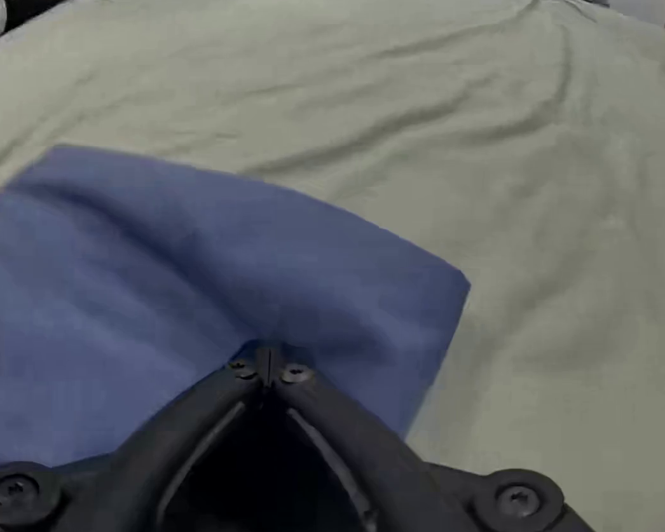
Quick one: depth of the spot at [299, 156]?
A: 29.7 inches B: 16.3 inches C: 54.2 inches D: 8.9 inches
D
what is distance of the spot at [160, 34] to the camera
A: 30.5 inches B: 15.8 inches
B
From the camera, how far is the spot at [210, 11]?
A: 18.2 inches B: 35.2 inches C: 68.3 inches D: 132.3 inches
A
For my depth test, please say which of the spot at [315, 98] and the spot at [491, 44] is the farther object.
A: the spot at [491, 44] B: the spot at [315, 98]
A
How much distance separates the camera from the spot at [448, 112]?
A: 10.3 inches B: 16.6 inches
A
